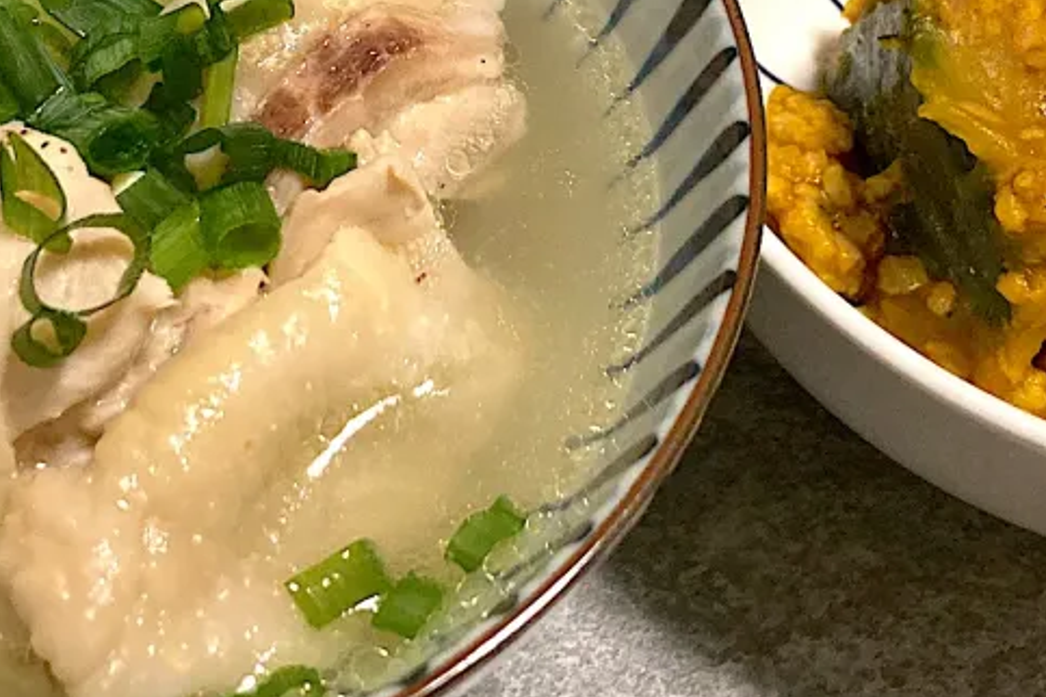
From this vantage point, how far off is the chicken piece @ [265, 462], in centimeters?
I'd estimate 25.0 cm.
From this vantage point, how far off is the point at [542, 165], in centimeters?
I'd estimate 28.2 cm.
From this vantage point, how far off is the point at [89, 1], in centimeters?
I'd estimate 27.8 cm.
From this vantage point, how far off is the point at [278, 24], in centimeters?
I'd estimate 28.2 cm.
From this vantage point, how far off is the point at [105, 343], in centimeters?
I'd estimate 24.9 cm.
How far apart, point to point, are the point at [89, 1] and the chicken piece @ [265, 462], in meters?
The distance is about 0.060 m.
